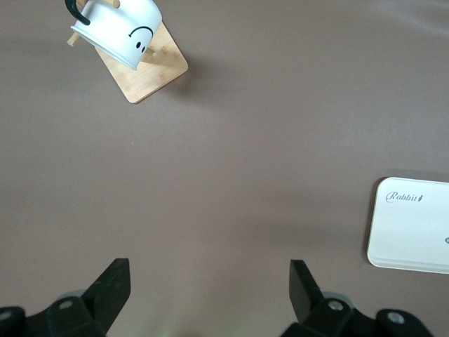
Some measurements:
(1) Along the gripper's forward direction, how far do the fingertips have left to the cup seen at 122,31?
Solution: 20.1 centimetres
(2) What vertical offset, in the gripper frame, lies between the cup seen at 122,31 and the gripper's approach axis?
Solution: Up 22.4 centimetres
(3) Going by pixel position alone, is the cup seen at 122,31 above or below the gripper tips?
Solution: Above
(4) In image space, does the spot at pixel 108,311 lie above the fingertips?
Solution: No
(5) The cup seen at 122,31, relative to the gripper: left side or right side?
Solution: Left
